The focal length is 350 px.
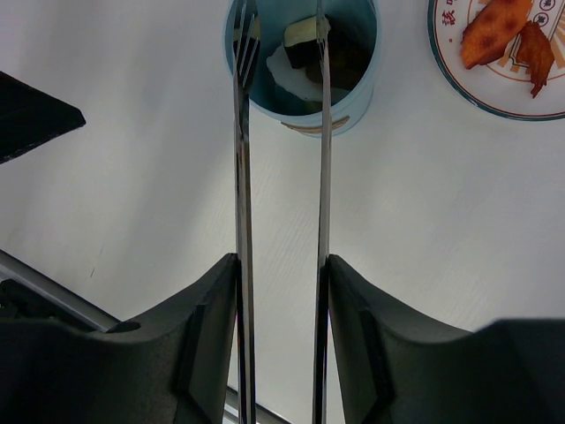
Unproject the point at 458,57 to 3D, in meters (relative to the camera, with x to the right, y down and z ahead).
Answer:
(0.165, -0.151, 0.328)

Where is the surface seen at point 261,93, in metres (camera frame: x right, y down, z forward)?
(-0.021, -0.104, 0.292)

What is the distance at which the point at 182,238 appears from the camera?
429 millimetres

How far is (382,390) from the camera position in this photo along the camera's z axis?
6.4 centimetres

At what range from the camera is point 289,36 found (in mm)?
297

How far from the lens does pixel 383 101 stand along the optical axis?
1.174ft

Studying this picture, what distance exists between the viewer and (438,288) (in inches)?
14.68

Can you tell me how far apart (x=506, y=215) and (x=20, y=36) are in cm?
61.5

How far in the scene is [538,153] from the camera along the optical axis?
0.335 meters

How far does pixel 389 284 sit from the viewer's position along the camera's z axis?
1.257 feet

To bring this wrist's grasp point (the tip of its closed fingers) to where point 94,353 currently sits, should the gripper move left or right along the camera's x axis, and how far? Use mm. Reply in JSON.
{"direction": "left", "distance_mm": 22}

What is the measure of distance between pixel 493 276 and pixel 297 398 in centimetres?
26.9

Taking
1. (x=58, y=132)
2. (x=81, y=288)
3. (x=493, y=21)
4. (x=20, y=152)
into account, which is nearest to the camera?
(x=20, y=152)

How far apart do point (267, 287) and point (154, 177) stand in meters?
0.194

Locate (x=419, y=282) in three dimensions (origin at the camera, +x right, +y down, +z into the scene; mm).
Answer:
(146, 72, 376)

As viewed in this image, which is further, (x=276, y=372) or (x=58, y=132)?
(x=276, y=372)

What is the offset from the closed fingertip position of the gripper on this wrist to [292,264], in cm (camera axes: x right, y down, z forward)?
(1.0, 3.7, 25.5)

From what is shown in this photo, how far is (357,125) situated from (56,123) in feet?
0.888

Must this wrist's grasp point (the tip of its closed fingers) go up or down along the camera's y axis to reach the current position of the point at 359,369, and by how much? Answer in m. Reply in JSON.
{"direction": "down", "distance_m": 0.018}

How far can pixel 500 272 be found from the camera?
1.172 ft

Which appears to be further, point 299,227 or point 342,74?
point 299,227

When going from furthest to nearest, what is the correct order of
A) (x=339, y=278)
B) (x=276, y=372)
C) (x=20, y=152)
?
1. (x=276, y=372)
2. (x=20, y=152)
3. (x=339, y=278)

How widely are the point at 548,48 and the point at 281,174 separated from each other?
27.3 centimetres

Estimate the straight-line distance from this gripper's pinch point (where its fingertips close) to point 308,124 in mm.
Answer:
138

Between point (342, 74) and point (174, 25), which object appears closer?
point (342, 74)

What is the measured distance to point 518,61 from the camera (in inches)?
12.41

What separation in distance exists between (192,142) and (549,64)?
0.365 m
